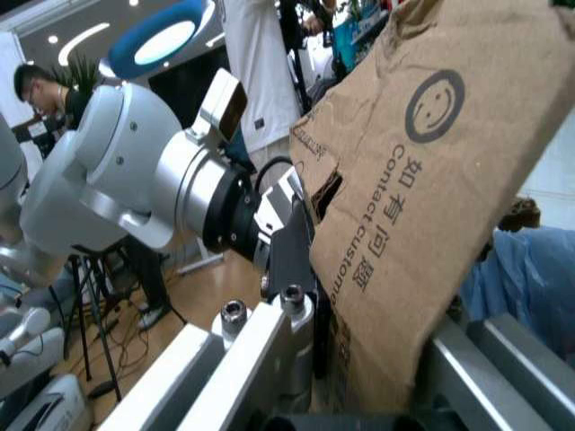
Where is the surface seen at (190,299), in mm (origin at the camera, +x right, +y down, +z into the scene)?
(-788, 493, 2386)

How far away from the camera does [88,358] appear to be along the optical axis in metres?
2.142

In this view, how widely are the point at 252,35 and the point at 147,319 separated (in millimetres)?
1816

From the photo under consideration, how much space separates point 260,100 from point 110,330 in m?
2.037

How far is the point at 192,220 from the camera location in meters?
0.269

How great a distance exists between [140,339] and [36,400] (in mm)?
684

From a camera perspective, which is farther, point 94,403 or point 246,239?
point 94,403

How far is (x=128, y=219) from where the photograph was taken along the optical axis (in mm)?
278

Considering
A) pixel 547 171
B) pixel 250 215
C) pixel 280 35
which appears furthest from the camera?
pixel 280 35

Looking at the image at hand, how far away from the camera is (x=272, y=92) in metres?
1.284

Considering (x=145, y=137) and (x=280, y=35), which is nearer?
(x=145, y=137)

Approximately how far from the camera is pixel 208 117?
0.282 m

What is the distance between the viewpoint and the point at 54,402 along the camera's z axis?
1491 millimetres

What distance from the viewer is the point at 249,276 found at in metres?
2.354

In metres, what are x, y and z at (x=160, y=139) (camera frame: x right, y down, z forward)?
(-0.118, -0.056, 0.272)

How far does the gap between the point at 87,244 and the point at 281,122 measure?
1.005 m

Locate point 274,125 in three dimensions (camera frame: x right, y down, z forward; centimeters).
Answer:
(-5.1, -31.7, 130.7)

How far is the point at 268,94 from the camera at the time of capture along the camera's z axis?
1.287m

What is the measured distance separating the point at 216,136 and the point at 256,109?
107.9cm

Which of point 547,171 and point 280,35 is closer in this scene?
point 547,171

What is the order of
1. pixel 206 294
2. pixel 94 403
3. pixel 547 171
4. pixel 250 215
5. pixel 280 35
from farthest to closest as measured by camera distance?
pixel 206 294
pixel 94 403
pixel 280 35
pixel 547 171
pixel 250 215

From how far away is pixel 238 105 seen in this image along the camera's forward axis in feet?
0.985

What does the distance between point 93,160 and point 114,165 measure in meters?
0.019
